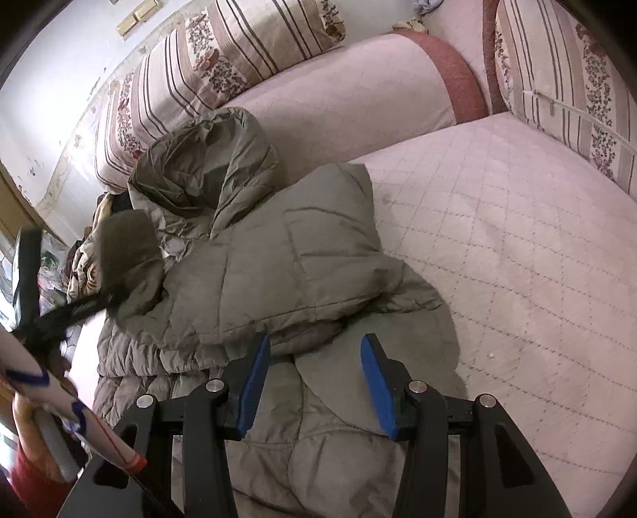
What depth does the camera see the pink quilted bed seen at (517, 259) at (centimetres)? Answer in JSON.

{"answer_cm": 16}

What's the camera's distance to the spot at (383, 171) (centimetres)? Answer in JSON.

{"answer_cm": 34}

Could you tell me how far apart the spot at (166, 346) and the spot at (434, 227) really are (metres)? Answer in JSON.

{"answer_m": 0.28}

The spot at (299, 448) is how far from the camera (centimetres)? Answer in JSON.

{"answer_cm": 12}

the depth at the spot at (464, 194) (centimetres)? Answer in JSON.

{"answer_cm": 23}

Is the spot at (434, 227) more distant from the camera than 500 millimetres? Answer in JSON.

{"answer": false}

